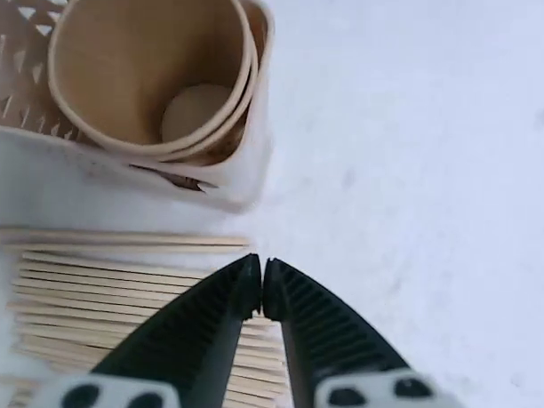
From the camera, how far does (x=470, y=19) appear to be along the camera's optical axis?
12.33 inches

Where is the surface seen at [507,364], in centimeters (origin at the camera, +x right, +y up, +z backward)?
(17.1, -11.6, -28.9)

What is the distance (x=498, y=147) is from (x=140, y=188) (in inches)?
10.75

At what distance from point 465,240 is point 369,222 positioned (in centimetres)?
7.2

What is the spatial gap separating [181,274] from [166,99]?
0.128 m

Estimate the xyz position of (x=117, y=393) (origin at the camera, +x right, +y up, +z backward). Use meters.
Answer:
(-0.028, -0.035, -0.074)

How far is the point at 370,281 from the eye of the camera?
29.5 cm

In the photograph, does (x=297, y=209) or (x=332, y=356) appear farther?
(x=297, y=209)

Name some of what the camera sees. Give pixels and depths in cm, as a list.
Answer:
- chopsticks (120,293): 29.6 cm

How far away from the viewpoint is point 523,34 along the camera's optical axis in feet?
1.025

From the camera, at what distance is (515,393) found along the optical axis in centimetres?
28.6

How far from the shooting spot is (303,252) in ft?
0.973

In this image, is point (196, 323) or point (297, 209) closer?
point (196, 323)

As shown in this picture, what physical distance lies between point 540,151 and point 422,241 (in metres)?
0.115

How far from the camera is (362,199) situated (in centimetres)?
30.0

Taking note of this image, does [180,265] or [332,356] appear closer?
[332,356]

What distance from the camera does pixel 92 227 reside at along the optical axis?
0.990 ft

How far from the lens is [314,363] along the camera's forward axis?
8.4cm
